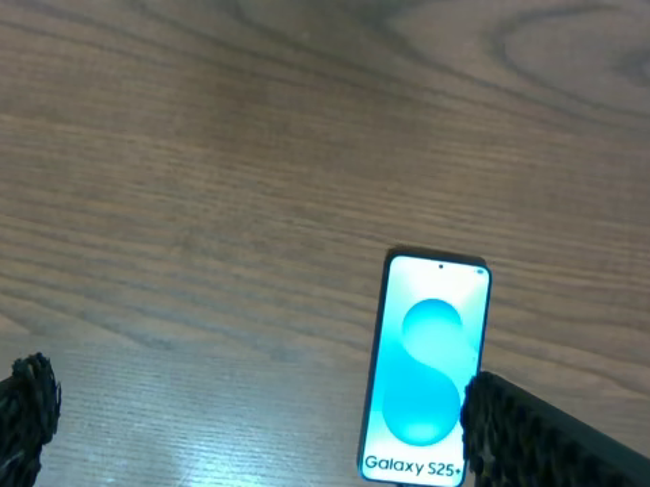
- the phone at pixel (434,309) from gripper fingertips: 10 in
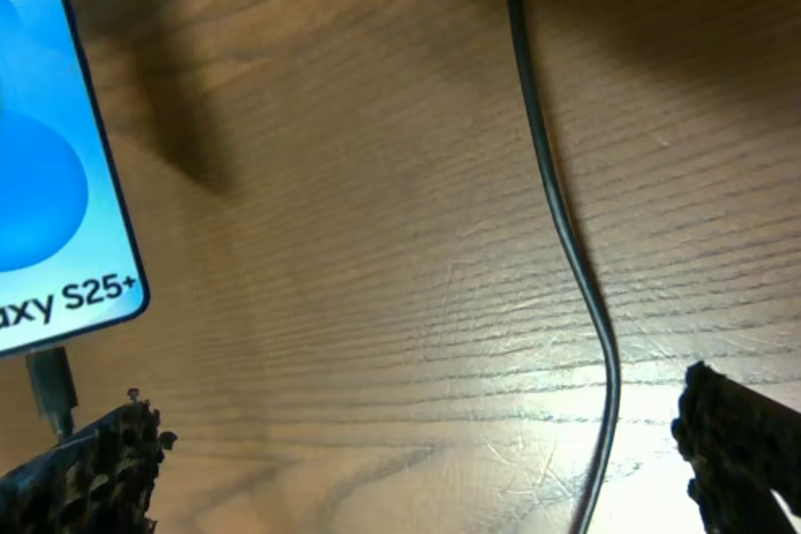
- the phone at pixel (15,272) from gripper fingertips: 6 in
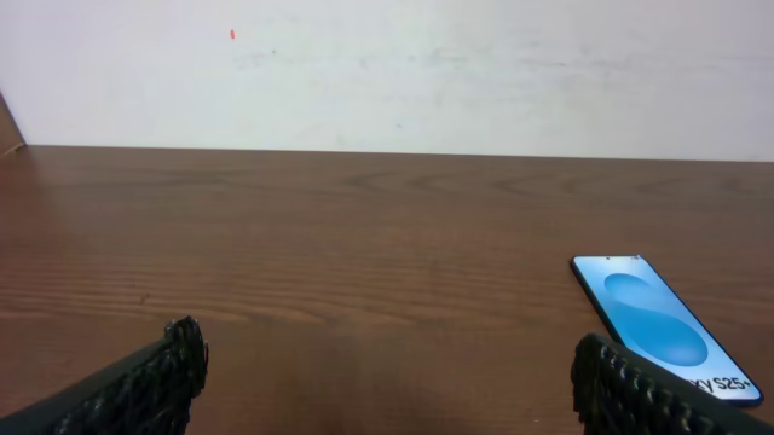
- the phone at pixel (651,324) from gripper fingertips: 12 in
